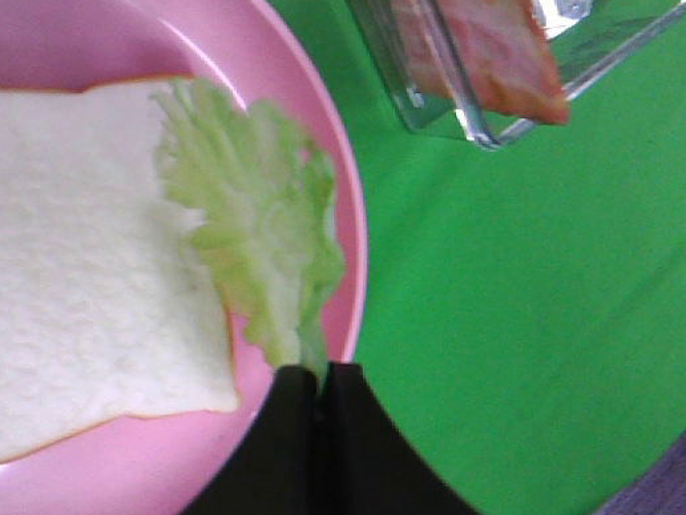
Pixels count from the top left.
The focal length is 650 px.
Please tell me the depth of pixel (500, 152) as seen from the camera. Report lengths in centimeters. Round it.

approx. 29 cm

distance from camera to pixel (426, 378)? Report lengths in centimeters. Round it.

approx. 28 cm

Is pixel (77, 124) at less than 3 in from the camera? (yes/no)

no

